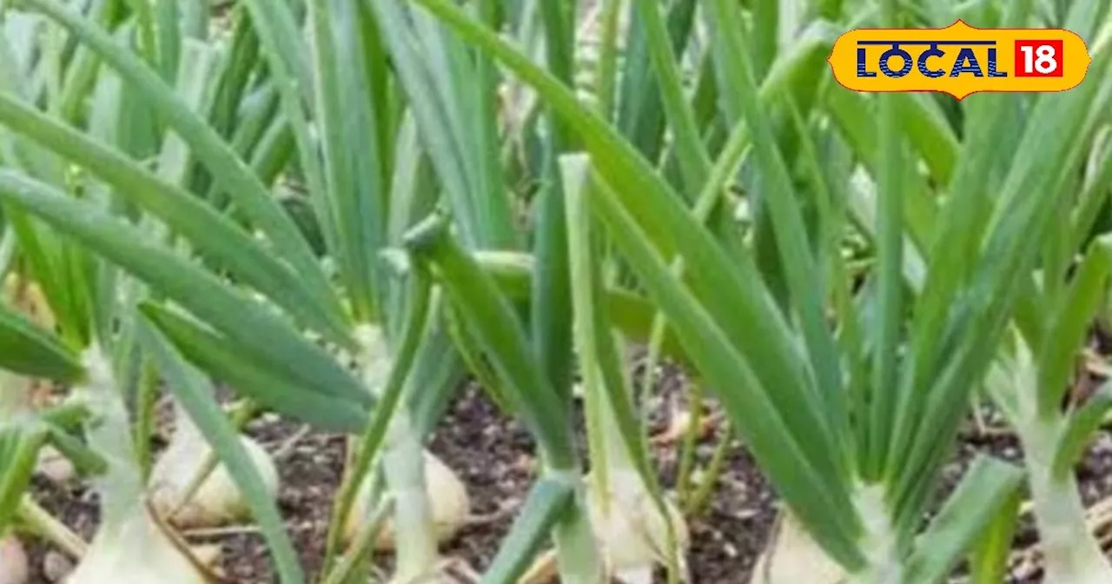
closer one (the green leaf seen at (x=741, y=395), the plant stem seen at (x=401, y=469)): The green leaf
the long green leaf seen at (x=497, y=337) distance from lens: 1.39 m
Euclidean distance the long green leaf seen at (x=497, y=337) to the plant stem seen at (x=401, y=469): 0.20 m
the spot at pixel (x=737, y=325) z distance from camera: 1.38 m
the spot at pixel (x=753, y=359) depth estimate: 1.39 m
